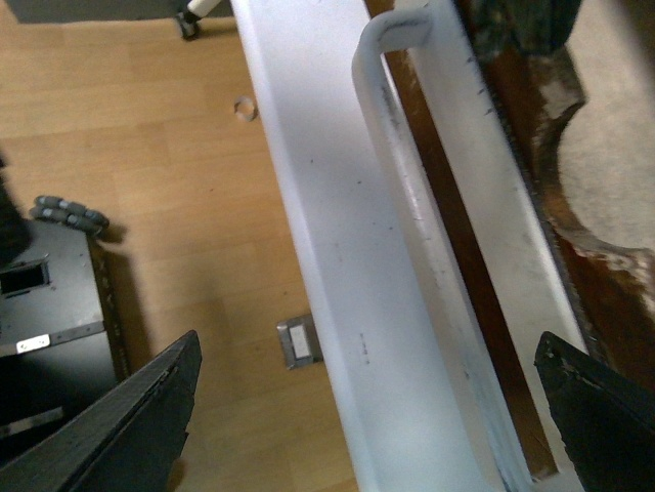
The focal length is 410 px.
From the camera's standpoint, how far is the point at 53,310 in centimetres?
75.5

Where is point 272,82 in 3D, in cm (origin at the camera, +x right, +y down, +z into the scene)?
(-4.2, -12.7, 30.7)

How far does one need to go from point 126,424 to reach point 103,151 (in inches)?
42.37

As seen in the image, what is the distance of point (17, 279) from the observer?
0.756 m

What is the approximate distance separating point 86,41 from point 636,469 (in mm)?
1289

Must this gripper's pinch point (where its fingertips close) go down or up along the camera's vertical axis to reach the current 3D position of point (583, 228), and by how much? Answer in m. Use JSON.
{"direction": "up", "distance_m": 0.029}

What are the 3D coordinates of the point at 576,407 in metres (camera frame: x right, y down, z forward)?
(0.053, 0.033, 0.085)

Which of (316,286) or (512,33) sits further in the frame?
(316,286)

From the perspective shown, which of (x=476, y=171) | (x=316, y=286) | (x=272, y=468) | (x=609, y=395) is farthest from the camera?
(x=272, y=468)

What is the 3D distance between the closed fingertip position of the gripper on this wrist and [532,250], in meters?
0.059

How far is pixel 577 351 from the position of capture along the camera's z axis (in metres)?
0.090

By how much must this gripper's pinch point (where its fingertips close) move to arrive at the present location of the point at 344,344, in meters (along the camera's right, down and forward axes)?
(0.003, 0.040, 0.170)

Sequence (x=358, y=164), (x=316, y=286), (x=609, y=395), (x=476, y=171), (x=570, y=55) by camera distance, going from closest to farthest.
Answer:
(x=609, y=395) → (x=570, y=55) → (x=476, y=171) → (x=316, y=286) → (x=358, y=164)

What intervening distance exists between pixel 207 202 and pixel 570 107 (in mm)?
967

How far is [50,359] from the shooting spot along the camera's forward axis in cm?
73.3

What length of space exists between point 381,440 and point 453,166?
0.193 meters

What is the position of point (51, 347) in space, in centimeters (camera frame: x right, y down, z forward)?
(-50.5, 17.7, 73.8)

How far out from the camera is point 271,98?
30.4 centimetres

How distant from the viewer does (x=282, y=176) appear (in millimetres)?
295

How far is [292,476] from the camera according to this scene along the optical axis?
3.013 feet

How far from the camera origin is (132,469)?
0.071 m

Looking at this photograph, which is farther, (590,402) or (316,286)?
(316,286)

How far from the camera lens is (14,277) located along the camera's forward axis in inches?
29.78

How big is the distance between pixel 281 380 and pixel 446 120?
900mm

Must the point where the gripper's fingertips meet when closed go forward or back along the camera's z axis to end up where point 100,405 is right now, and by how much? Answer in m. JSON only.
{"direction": "back", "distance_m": 0.028}

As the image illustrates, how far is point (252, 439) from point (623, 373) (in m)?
0.936

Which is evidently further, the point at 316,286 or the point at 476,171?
the point at 316,286
